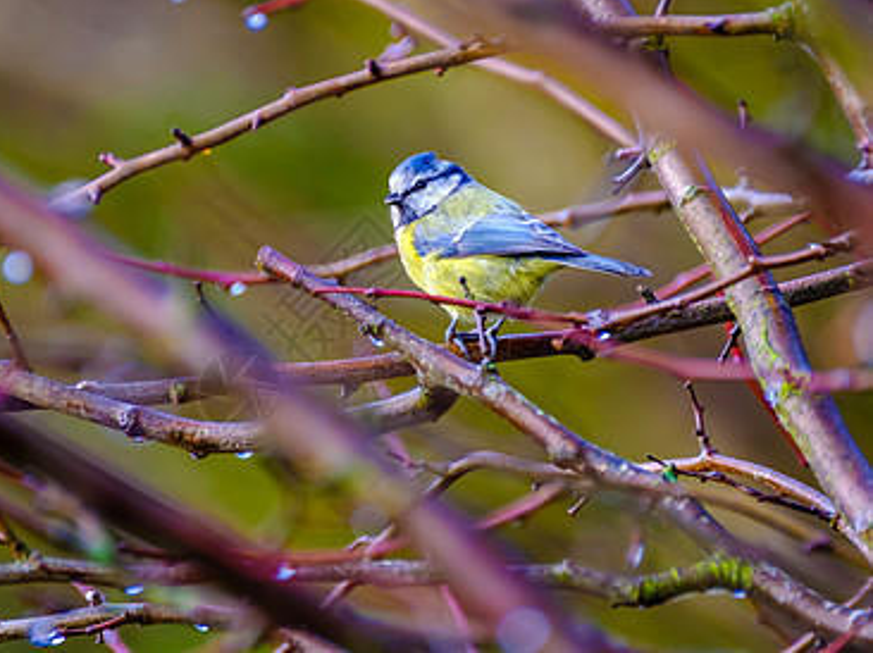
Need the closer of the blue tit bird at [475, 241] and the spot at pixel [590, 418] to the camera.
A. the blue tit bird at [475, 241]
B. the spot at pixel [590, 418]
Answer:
A
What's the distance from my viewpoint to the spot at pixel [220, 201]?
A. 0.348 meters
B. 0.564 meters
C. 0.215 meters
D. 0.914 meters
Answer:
D
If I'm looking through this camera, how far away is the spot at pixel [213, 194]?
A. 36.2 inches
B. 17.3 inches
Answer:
A
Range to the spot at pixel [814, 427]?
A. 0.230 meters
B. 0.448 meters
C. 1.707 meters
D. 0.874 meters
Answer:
B
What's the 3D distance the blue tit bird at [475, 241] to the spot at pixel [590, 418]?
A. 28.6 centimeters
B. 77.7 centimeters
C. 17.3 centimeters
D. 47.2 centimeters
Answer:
A
